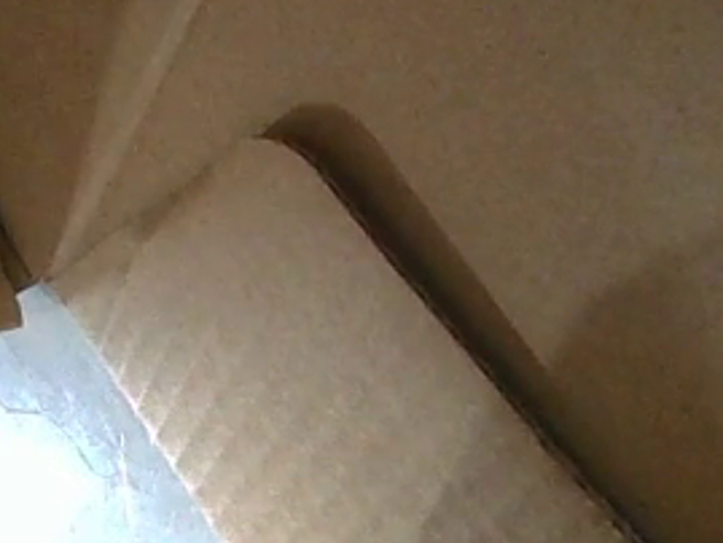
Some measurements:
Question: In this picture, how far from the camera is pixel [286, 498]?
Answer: 10.8 centimeters.

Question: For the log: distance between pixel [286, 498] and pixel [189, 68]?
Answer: 4.5 centimeters.

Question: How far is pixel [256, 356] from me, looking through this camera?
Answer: 10.7 centimeters.

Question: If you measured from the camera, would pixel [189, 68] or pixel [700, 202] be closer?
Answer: Pixel [700, 202].

